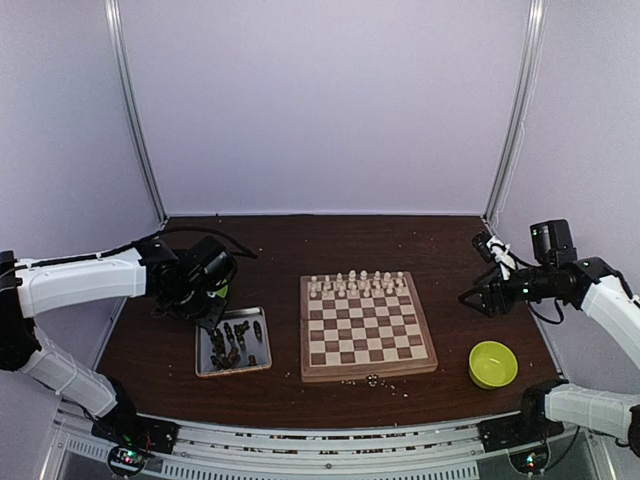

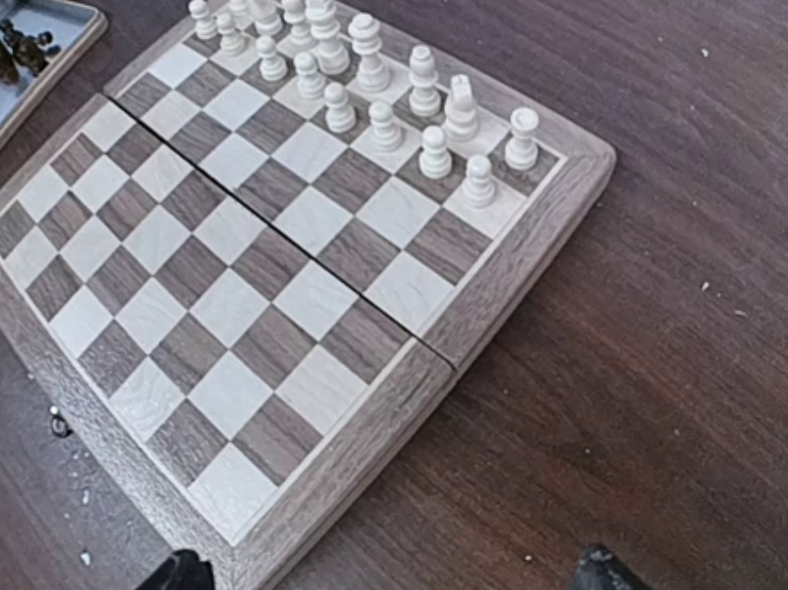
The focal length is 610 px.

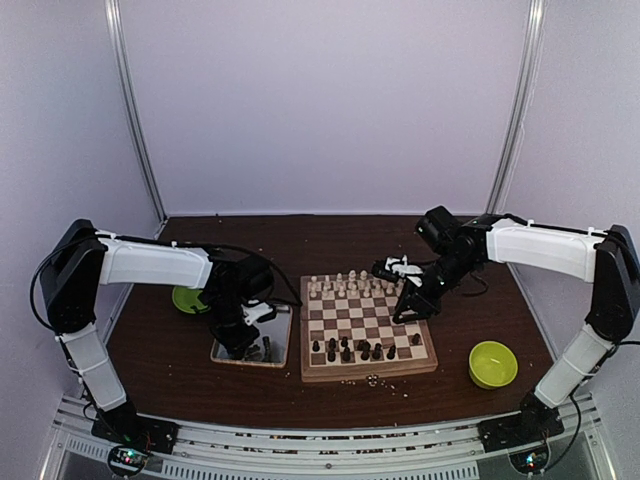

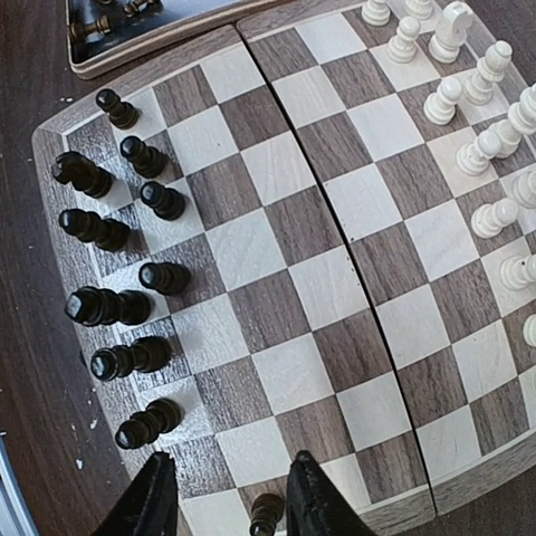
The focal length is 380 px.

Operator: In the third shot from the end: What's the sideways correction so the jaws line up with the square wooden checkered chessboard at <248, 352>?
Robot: left: 6.2 centimetres
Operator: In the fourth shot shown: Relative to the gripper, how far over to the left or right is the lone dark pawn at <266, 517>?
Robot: right: 1.7 centimetres
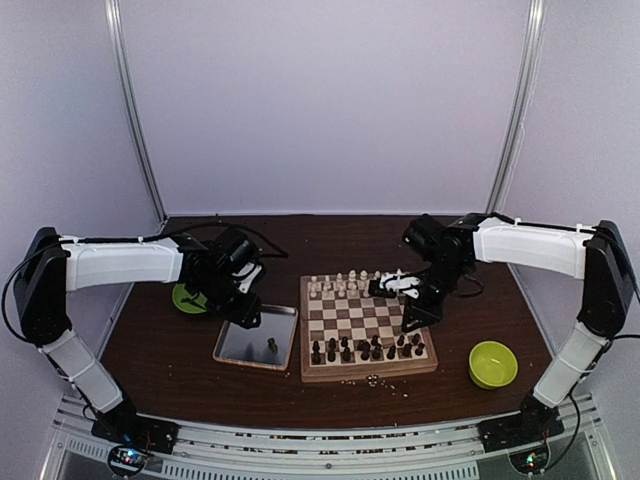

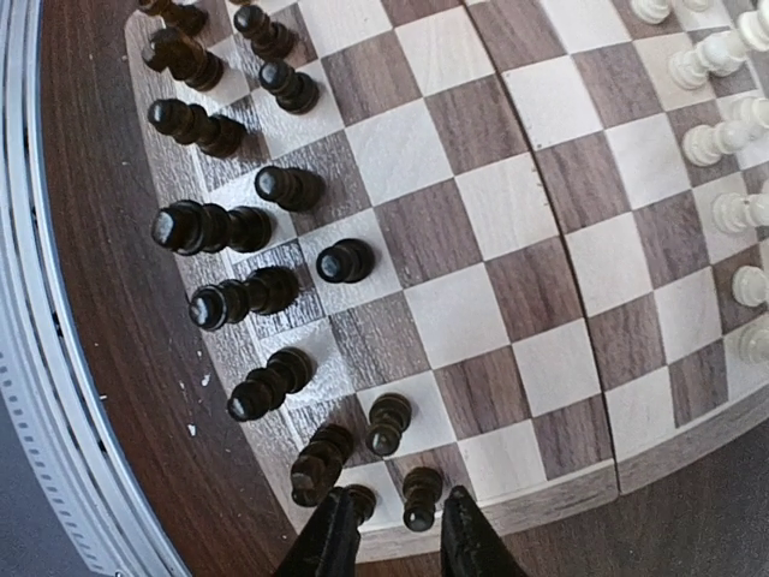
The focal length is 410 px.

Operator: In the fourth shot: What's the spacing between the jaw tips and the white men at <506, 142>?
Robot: 17.9 centimetres
